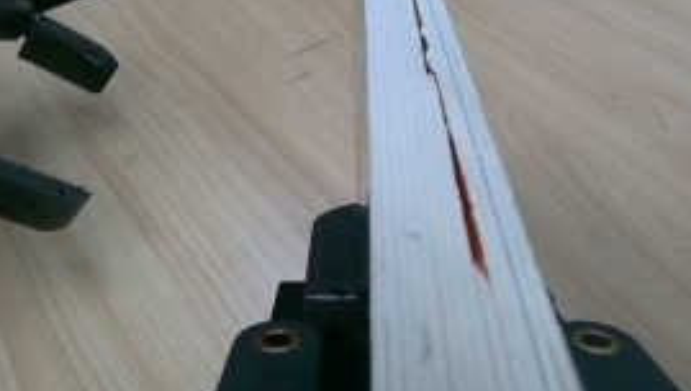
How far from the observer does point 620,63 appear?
0.300 meters

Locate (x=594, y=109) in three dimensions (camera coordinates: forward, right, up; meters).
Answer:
(0.278, 0.125, 0.043)

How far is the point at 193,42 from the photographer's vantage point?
13.30 inches

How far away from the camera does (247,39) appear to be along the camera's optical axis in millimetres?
335

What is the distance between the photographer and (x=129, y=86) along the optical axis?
31.4cm

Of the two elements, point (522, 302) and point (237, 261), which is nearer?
point (522, 302)

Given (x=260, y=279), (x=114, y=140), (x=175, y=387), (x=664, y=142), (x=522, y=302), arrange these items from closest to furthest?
(x=522, y=302) < (x=175, y=387) < (x=260, y=279) < (x=664, y=142) < (x=114, y=140)

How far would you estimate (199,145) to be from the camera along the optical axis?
11.03 inches

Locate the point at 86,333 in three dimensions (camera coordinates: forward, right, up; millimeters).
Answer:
(216, -101, -54)

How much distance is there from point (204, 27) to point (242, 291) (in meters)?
0.192

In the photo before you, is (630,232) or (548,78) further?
(548,78)

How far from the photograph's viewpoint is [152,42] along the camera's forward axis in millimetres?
341

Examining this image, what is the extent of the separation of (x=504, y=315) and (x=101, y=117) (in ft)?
0.923

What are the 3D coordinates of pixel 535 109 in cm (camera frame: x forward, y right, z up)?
(28.1, 9.6, 4.3)

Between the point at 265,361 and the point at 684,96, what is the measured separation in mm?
286

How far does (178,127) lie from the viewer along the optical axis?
0.290 m

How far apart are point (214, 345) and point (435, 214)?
153 mm

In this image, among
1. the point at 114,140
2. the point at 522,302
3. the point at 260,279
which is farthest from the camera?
the point at 114,140

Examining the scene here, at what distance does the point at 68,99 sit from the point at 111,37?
5.7 centimetres

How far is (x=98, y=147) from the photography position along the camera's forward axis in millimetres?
283

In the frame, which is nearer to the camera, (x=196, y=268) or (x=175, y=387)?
(x=175, y=387)

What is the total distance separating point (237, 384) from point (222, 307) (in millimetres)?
159

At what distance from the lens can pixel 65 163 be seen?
10.97 inches
